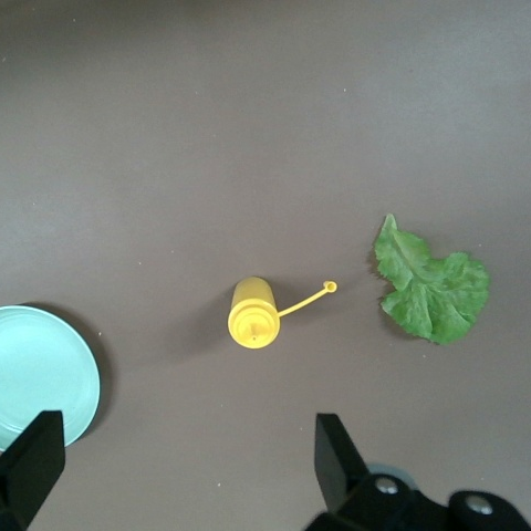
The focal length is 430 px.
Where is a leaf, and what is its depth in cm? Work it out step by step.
Location: (438, 298)
Edge pixels: (379, 262), (477, 313)
Apparent size = √((477 − 379)² + (313 − 262)²) = 110 px
Physical size ≈ 13.6 cm
Depth = focal length × physical size ÷ apparent size = 430 × 13.6 ÷ 110 = 53.2 cm
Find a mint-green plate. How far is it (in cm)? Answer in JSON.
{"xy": [18, 364], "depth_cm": 55.0}
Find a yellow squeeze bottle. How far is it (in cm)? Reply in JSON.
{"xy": [254, 318], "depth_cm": 38.1}
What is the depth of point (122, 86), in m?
0.506
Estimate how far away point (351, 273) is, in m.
0.522
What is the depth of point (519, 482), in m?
0.545
